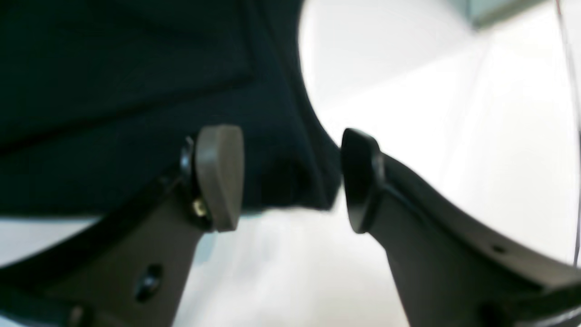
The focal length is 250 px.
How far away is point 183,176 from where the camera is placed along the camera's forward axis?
0.262ft

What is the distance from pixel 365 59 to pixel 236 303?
7.18 inches

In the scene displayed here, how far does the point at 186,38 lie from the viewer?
15.0cm

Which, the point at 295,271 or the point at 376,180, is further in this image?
the point at 295,271

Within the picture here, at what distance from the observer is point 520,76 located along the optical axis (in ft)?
0.676

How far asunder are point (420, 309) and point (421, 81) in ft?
0.545

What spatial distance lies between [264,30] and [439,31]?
0.136 metres

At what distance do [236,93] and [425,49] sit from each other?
146 mm

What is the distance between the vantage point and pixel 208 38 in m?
0.153

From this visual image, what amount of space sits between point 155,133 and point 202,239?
0.068 m

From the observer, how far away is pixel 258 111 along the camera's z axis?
0.157 metres

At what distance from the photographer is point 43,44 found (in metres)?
0.134

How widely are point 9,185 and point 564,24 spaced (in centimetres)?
43.2

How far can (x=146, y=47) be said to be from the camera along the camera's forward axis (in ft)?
0.476

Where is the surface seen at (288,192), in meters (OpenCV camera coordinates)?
(-0.002, 0.018, 0.159)

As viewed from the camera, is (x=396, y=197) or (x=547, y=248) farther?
(x=547, y=248)

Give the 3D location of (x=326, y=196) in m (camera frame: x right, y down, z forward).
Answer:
(0.023, 0.022, 0.165)

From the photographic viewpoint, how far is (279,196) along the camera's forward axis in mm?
158

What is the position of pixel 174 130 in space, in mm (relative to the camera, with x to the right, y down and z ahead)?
(-68, -20, 147)

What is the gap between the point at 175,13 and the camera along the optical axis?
14.9 cm

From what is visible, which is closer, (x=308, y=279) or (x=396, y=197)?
(x=396, y=197)
